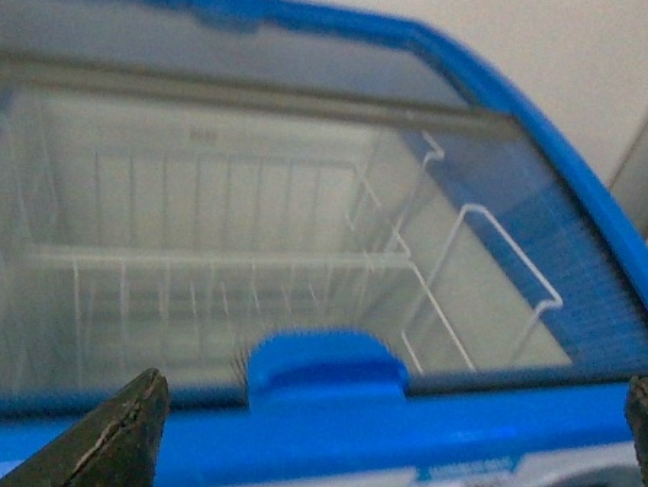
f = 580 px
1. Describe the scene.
A chest freezer with a blue frame and a glass top fills most of the view. White wire baskets inside it look empty, and there is a plain pale wall behind it. Dark gripper fingertips show at the lower left and right edges.
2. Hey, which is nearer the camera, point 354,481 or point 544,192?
Point 354,481, by the look of it.
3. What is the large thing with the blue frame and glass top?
It looks like a chest freezer with a glass lid.
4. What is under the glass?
White wire baskets
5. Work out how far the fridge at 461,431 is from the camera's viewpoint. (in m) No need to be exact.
The fridge at 461,431 sits about 0.28 meters away.
